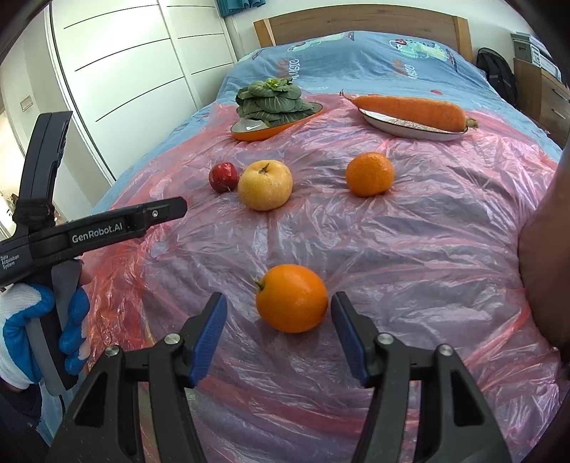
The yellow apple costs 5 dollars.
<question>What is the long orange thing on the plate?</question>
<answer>A carrot</answer>
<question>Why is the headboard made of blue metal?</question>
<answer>The headboard isn't blue metal; it's brown and looks wooden.</answer>
<question>please estimate depth for the spot at pixel column 96, row 268
I need it in millimeters. A rough figure will do. Just the number.</question>
<answer>187</answer>
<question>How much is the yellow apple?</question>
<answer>5 dollars</answer>
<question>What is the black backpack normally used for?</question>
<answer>Carrying belongings</answer>
